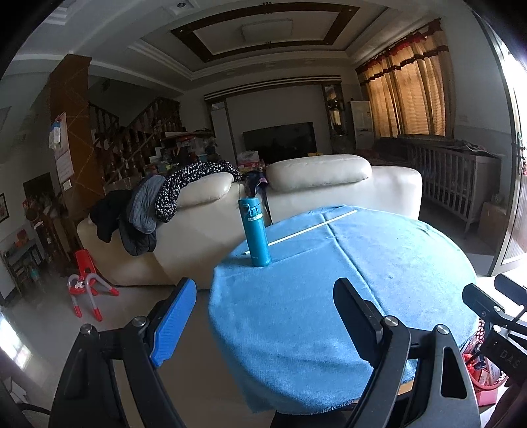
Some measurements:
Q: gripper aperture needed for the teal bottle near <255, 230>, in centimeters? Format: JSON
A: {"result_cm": 5.9}
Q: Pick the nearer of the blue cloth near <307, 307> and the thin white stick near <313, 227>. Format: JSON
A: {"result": "blue cloth"}
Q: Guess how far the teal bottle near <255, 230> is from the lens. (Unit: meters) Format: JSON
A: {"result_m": 0.575}
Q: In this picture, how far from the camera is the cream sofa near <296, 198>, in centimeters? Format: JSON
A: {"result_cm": 95.5}
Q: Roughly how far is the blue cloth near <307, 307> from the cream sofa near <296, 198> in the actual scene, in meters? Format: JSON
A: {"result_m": 0.608}
